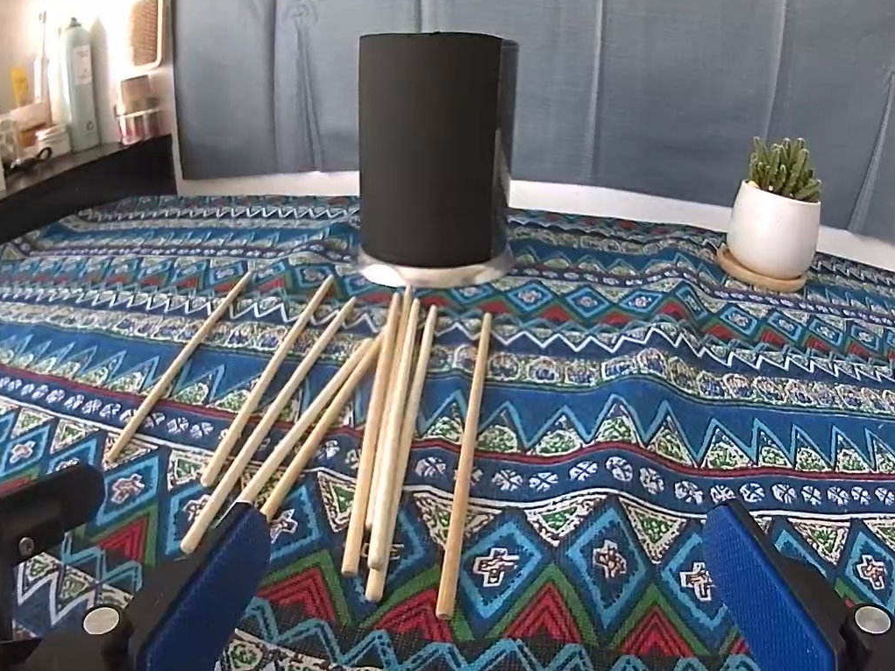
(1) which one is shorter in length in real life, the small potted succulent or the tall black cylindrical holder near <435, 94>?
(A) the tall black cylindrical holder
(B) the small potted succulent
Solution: B
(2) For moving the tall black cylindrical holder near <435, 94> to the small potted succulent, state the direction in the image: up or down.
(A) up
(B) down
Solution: B
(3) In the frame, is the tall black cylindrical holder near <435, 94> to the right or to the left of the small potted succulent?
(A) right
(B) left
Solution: B
